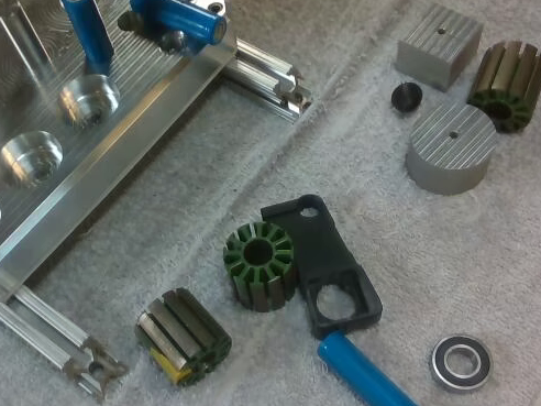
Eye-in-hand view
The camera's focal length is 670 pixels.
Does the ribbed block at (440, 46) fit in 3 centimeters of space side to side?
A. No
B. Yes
A
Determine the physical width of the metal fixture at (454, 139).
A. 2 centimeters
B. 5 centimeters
B
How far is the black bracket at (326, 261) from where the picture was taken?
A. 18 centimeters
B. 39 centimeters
B
